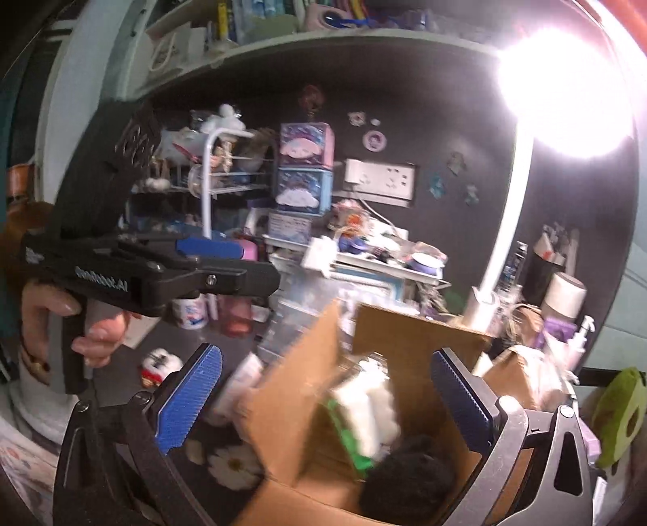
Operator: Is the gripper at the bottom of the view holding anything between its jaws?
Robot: No, nothing is gripped between its jaws.
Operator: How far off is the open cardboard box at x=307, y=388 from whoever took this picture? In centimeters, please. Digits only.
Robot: 18.4
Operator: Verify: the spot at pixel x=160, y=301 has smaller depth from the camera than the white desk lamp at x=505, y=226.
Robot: Yes.
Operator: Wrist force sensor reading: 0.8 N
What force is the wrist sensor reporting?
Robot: The wrist sensor is reporting 0.8 N.
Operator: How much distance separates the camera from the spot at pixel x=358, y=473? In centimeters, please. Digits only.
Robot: 19.5
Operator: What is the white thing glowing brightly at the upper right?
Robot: It is a lamp that is switched on.
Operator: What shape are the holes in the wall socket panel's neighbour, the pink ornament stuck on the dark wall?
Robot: Round
